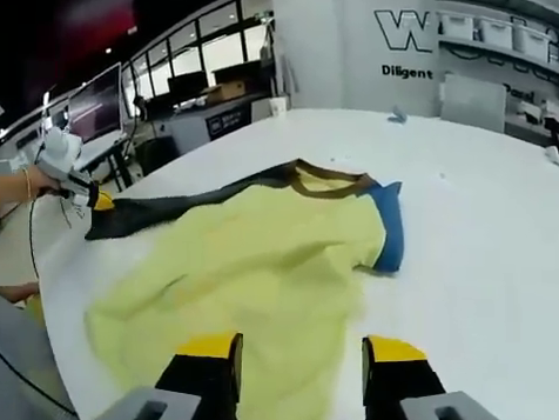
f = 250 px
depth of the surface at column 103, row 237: 40 centimeters
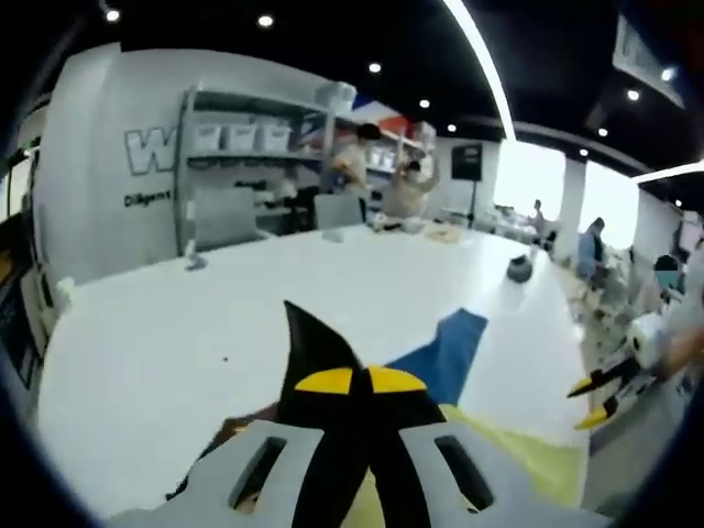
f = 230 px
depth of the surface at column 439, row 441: 5 centimeters
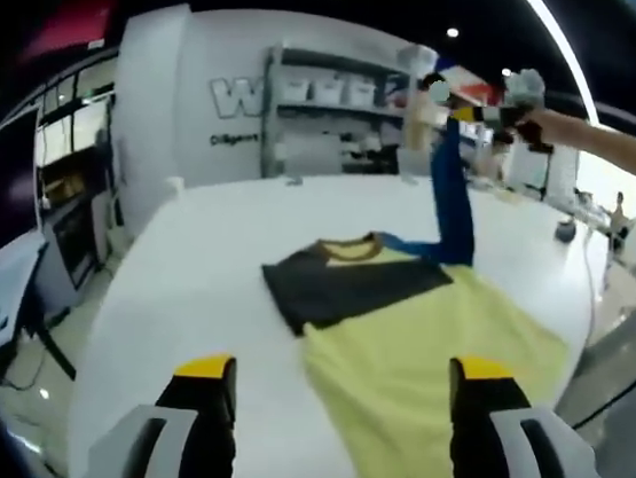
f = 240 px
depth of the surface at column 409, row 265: 41 centimeters
